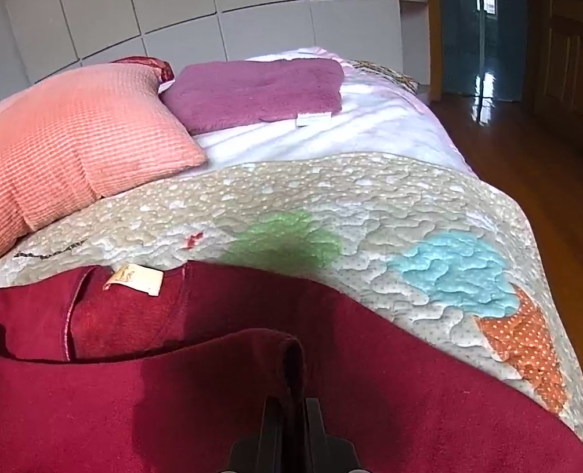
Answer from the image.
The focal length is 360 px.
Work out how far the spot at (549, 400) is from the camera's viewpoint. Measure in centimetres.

15.0 cm or so.

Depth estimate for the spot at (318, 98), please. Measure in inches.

21.3 in, roughly.

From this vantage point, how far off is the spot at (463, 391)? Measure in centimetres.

About 15.4 cm.

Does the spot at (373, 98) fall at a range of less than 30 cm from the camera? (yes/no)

No.

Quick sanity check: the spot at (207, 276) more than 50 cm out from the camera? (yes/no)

No.

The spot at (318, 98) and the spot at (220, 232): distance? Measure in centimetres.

My estimate is 33.4 cm.

